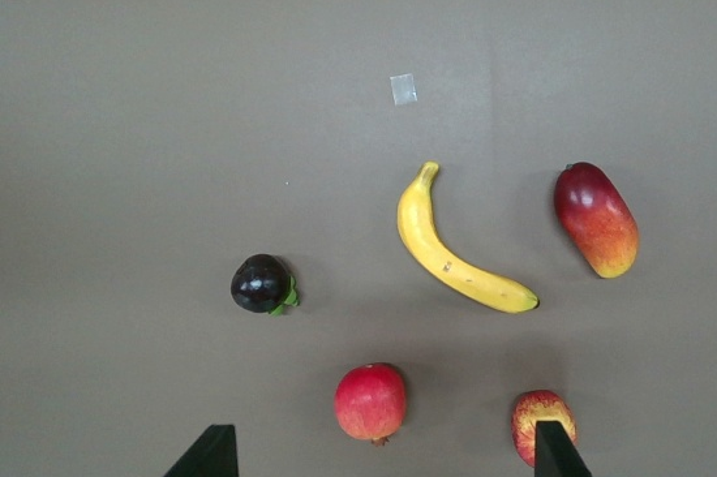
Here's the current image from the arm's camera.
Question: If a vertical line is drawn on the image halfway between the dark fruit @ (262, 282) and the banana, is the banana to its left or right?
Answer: right

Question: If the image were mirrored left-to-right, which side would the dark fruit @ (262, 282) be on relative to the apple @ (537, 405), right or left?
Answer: right

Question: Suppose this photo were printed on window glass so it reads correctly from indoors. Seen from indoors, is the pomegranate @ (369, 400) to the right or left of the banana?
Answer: left

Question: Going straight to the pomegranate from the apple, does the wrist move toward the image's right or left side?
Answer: left

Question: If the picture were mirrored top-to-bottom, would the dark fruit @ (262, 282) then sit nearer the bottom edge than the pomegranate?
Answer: yes

